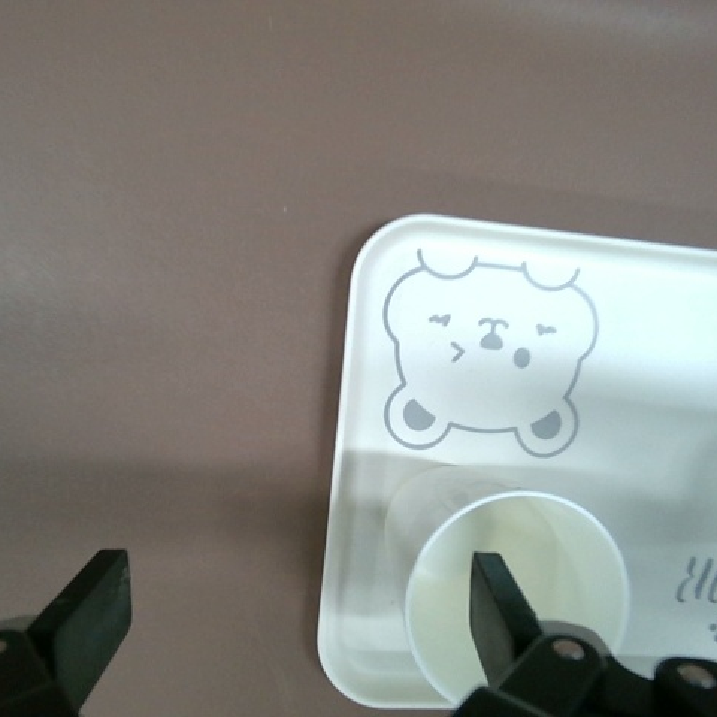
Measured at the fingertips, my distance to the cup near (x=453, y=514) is 2.1 inches.
